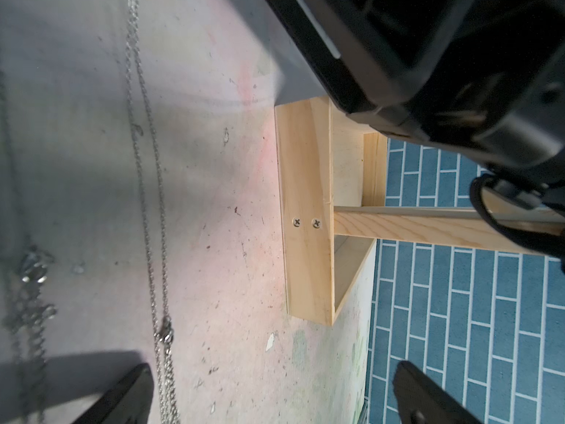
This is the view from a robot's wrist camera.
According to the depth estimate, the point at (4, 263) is six centimetres from the camera.
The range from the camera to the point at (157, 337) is ten centimetres.
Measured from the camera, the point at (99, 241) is eight centimetres away.
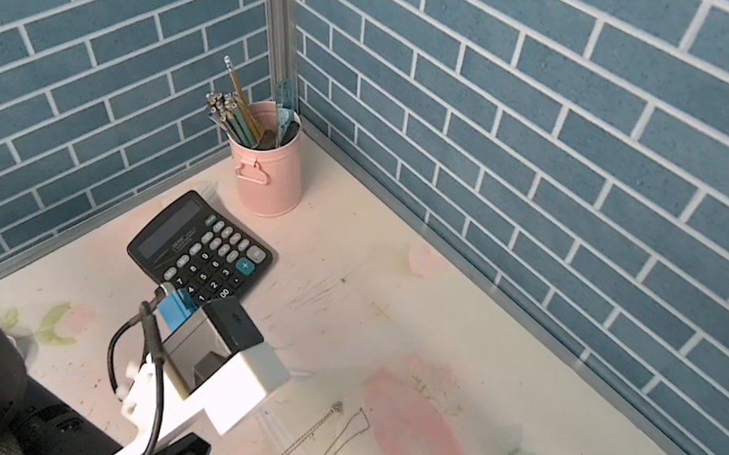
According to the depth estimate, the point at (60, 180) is sixty-nine centimetres from the camera.
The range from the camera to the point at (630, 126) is forty-eight centimetres.
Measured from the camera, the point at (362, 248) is seventy-one centimetres away.
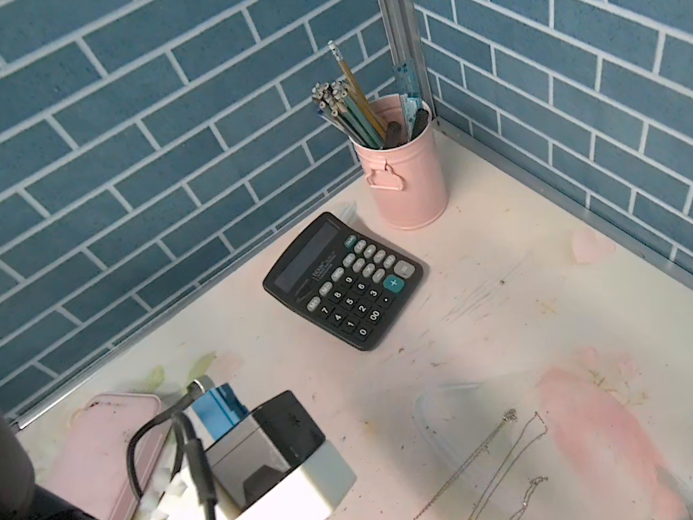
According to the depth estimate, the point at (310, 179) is seventy-seven centimetres from the camera.
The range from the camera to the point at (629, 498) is thirty-seven centimetres.
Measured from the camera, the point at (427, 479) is forty-four centimetres away.
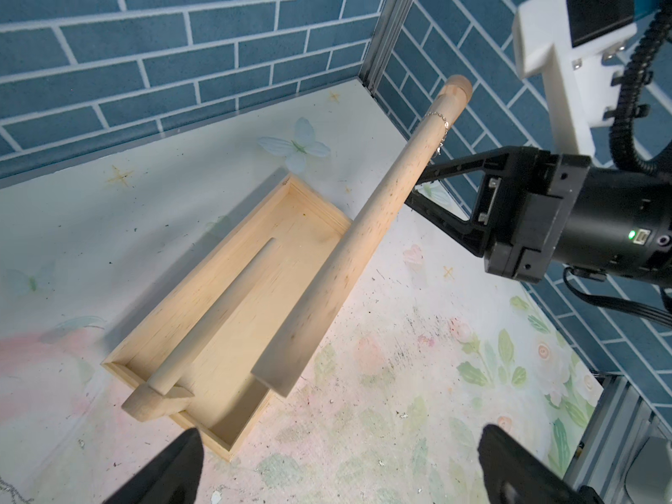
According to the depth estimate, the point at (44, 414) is twenty-six centimetres from the camera.
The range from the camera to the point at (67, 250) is thirty-two centimetres.
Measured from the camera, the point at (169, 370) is eighteen centimetres away.
